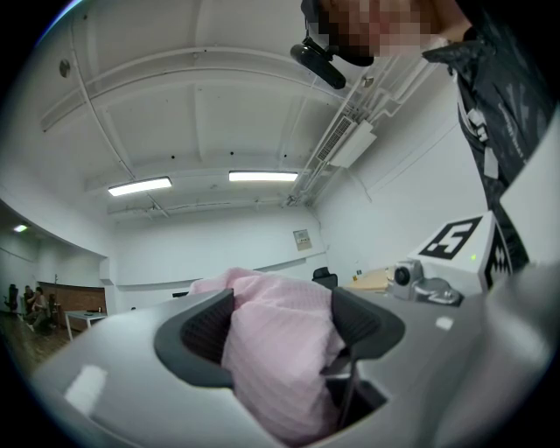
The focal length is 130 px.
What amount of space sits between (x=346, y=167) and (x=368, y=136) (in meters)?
0.79

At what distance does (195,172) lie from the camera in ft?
6.43

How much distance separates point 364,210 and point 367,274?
1267 millimetres

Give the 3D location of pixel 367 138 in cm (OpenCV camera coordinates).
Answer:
(139.0, -142.9, 177.7)

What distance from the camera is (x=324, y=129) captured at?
7.049 ft

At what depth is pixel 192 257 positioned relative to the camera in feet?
8.31

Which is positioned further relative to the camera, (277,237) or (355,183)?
(277,237)

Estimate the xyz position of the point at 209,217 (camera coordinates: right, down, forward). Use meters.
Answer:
(-1.834, -0.146, 2.976)

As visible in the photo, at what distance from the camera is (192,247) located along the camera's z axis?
102.38 inches

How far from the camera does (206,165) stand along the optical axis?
2.01 meters

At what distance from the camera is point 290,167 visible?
106.96 inches

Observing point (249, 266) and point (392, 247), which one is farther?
point (249, 266)

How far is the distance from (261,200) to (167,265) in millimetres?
2628

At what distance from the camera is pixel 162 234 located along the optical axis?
243.9 centimetres

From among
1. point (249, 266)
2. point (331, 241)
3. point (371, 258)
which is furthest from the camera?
point (331, 241)

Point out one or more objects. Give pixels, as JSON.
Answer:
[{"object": "pink cloth", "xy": [281, 350]}]

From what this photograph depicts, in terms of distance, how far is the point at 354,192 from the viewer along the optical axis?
8.646ft

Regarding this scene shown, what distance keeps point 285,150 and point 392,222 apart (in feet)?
7.98
